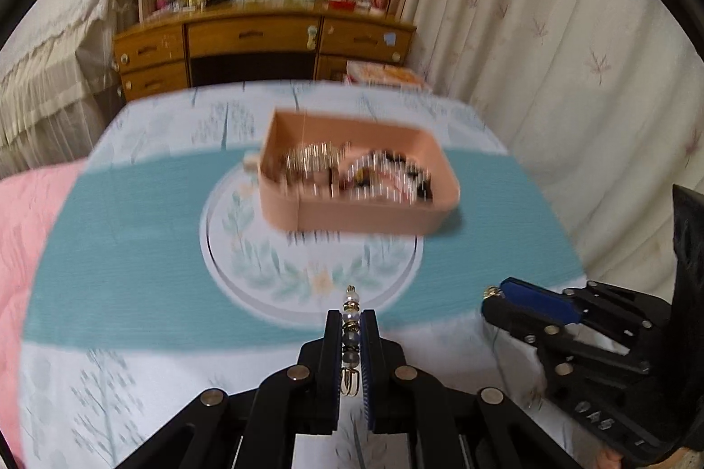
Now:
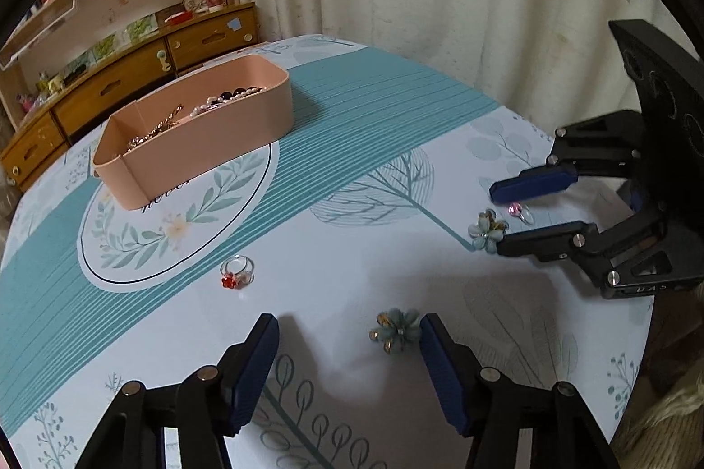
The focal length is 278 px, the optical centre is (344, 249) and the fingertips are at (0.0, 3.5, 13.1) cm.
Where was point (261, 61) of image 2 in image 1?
[432, 142]
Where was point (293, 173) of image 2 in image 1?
[429, 284]
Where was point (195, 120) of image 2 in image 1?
[381, 204]
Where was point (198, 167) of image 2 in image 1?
[353, 228]
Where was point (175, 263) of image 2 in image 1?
[312, 313]
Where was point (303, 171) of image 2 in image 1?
[436, 286]
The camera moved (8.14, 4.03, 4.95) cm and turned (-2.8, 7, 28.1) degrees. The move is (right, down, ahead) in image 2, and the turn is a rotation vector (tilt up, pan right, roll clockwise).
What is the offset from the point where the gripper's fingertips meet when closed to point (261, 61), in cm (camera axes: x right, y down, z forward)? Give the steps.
Match in image 1: (432, 142)
Lens distortion: too large to triangulate
Estimated depth ≈ 22.8 cm
Right of the camera ≈ -8.5 cm
Down from the camera ≈ -19.4 cm
Offset = (right, down, depth) - fingertips = (-8.5, -19.4, 22.8) - (0.0, 3.5, 13.1) = (-8.5, -22.9, 9.7) cm
Is that point where the fingertips would close? no
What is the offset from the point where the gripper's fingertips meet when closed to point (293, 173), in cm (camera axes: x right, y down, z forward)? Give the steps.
Match in image 1: (429, 284)
Lens distortion: small
Without the rotation = (429, 284) rotated by (2.8, -7, -28.1) degrees = (397, 235)
Disparity in x = 397 - 293 = 104 px
Pixels from centre = 397 - 344 = 53 px
Depth = (focal length × move right - pixels from centre × move ahead) / disparity = (278 × 8.14 - 53 × 4.95) / 104 = (2262.92 - 262.35) / 104 = 2000.57 / 104 = 19.2 cm
Right of the camera ≈ -3.7 cm
Down from the camera ≈ -5.4 cm
Offset = (right, down, depth) - fingertips = (-3.7, -5.4, 19.2) - (0.0, 3.5, 13.1) = (-3.7, -8.9, 6.1) cm
Is that point where the fingertips would close? no
